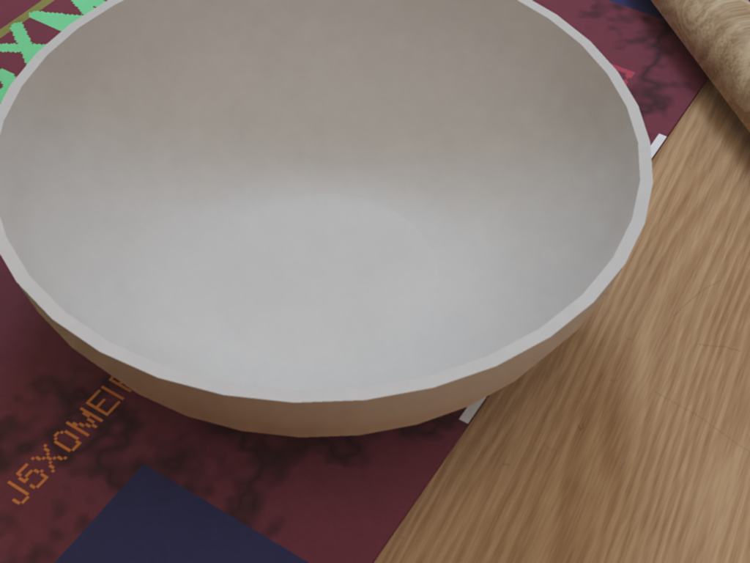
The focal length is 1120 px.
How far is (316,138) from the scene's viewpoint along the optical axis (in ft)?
1.12

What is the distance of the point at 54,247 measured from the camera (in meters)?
0.28

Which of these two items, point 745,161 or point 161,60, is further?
point 745,161

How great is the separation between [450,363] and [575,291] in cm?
3.7

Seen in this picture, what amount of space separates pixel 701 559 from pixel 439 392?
0.09 meters

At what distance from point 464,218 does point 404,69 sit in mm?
50

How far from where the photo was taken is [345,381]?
0.29 m

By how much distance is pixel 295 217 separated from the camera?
1.074 feet

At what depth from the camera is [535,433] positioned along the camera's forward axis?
0.29 meters

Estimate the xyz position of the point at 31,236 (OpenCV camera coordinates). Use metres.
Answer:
(-0.084, -0.011, 0.273)

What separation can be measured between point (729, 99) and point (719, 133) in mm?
12

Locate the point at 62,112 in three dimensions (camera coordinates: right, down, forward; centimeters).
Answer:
(-8.4, -4.5, 30.0)

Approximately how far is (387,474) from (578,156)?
0.10 metres

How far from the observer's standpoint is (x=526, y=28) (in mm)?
313

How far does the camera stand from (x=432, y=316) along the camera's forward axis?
303 millimetres

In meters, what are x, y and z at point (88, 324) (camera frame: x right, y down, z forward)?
(-0.069, 0.010, 0.269)

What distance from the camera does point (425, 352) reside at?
29.3 centimetres

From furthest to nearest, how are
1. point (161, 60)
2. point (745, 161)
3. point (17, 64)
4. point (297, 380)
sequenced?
point (17, 64), point (745, 161), point (161, 60), point (297, 380)

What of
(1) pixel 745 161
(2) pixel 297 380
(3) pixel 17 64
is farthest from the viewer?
(3) pixel 17 64

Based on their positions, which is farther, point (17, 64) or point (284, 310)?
point (17, 64)

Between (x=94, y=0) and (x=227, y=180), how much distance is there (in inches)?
4.57

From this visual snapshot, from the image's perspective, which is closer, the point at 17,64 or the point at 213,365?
the point at 213,365

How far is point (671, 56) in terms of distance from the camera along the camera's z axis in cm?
38.8
